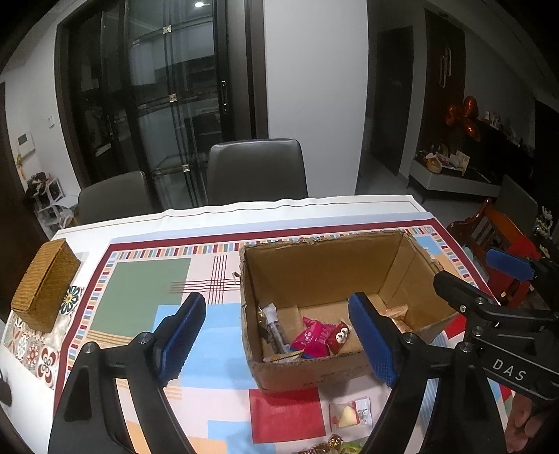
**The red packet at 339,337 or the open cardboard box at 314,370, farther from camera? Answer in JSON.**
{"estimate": "red packet"}

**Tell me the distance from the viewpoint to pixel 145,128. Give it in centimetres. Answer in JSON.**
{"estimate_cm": 111.5}

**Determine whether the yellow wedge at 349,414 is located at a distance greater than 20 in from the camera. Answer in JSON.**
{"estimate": false}

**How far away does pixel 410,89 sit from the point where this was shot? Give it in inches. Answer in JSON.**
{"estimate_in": 67.2}

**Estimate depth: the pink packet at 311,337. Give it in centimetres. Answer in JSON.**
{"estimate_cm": 26.8}

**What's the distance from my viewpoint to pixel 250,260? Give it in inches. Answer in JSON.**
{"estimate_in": 10.4}

